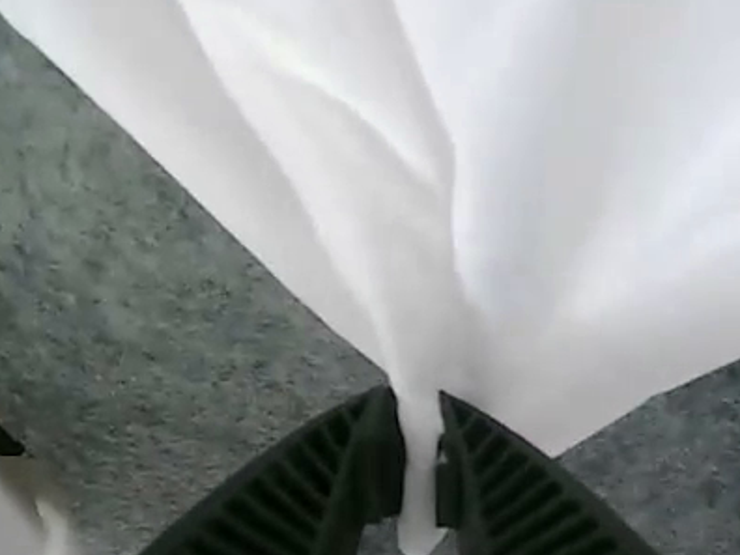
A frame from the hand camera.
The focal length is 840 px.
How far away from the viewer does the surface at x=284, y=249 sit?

roughly 156 millimetres

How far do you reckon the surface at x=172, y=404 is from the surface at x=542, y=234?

roughly 95 millimetres

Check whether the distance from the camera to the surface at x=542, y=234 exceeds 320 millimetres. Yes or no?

no

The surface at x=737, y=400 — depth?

roughly 148 millimetres

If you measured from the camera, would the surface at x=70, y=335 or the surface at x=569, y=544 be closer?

the surface at x=569, y=544

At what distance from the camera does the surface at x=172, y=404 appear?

roughly 187 millimetres

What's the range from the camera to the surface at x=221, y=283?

roughly 170 millimetres

